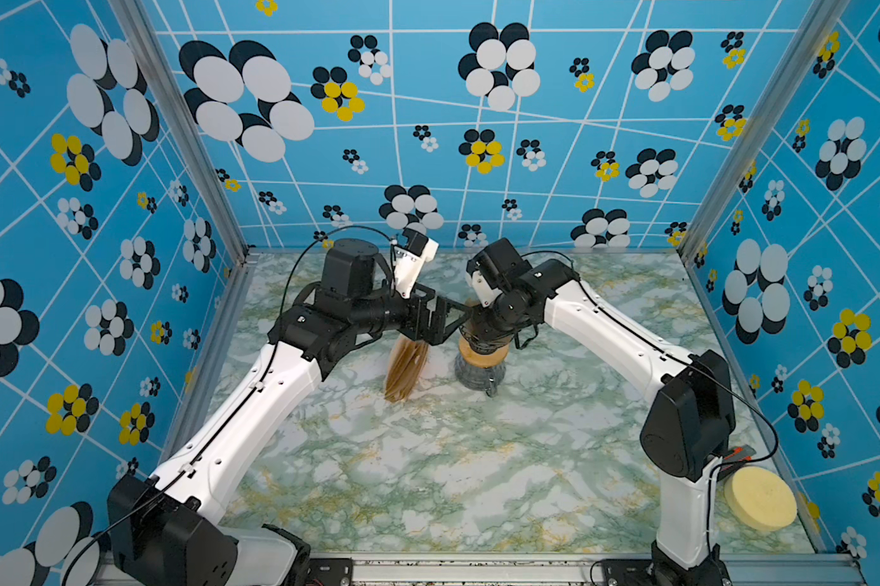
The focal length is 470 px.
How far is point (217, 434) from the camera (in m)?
0.44
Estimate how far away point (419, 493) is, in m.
0.84
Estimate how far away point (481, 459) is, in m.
0.89
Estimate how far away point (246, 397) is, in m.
0.47
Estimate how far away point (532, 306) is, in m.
0.65
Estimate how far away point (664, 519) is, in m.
0.63
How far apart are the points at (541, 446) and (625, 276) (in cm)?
51.6
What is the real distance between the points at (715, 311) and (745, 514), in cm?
51.9
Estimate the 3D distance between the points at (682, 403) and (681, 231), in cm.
88.0
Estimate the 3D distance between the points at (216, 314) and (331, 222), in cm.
36.7
